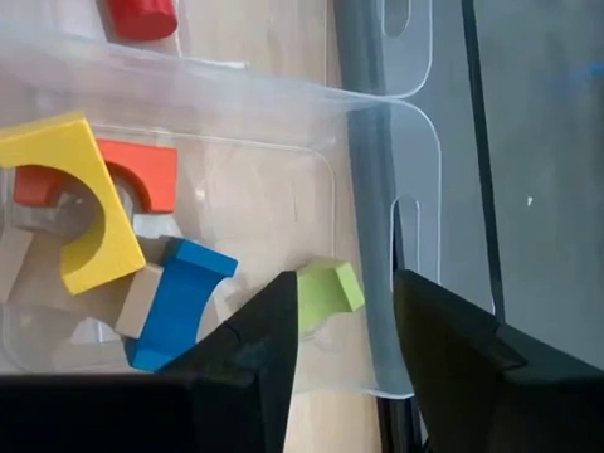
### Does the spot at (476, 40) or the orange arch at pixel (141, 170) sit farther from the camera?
the spot at (476, 40)

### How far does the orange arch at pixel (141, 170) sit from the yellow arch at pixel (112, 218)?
3.4 cm

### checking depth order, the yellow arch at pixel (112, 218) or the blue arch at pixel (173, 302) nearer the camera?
the yellow arch

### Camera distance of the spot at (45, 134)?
13.5 cm

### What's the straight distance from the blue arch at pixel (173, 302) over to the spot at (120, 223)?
5.3 cm

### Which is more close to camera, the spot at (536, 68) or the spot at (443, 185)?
the spot at (443, 185)

